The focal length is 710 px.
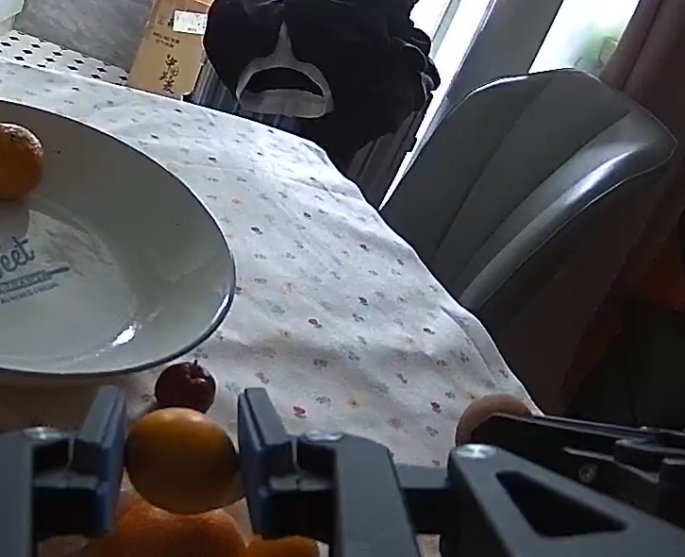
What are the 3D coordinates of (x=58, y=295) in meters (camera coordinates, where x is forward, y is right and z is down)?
(0.288, -0.123, 0.008)

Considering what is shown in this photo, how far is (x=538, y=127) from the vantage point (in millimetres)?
1093

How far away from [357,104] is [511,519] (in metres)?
1.223

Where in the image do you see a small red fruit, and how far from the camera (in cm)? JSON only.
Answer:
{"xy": [184, 387], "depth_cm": 26.7}

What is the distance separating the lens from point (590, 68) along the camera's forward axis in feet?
3.904

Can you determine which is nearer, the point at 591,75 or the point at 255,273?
the point at 255,273

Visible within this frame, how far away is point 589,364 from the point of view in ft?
4.762

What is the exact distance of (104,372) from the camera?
222 millimetres

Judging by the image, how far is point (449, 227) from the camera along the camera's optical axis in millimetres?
1187

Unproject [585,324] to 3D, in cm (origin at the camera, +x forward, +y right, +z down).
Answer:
(135.8, 49.5, 9.5)

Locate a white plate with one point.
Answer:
(99,354)

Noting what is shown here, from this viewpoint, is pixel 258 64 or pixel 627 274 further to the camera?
pixel 627 274

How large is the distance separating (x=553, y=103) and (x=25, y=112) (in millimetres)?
936

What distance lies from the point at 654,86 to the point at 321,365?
99.1cm

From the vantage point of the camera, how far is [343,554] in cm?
7.4

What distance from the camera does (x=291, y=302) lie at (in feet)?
1.246

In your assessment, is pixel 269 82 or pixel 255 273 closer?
pixel 255 273

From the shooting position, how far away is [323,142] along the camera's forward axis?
4.237 feet

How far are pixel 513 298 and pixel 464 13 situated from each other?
0.848m
